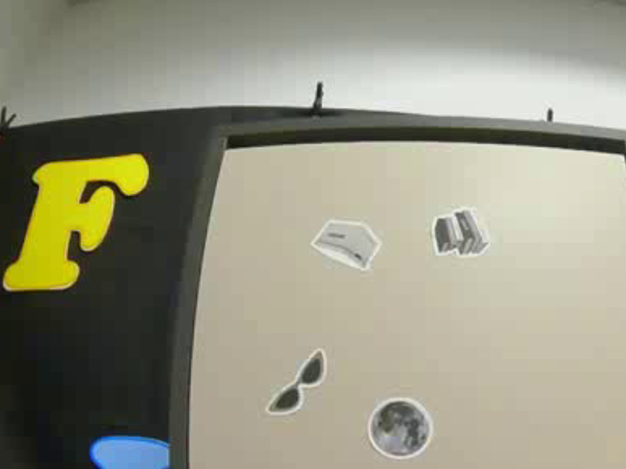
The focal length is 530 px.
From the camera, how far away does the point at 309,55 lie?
3.847 feet

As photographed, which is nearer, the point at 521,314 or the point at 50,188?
the point at 521,314

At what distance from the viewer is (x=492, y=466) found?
0.966 feet

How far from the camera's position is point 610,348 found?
0.312 meters

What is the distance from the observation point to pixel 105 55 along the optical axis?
1.231 m

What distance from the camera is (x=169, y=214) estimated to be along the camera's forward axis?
3.051ft

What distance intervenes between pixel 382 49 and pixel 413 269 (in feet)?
3.182

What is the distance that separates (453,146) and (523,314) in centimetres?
16.9

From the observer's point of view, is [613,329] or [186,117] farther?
[186,117]

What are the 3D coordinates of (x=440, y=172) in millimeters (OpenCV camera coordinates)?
(96, -58, 407)

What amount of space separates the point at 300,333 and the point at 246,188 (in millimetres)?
149

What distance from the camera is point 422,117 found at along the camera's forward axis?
1.445 feet

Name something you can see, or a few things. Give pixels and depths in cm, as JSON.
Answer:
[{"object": "round grey moon-like disc", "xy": [401, 429], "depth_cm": 32.0}]

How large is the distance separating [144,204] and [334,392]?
2.316 feet

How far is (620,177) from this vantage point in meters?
0.373

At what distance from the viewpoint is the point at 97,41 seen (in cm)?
127.9

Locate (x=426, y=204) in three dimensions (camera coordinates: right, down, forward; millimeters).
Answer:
(83, -27, 395)

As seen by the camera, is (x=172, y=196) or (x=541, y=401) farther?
(x=172, y=196)
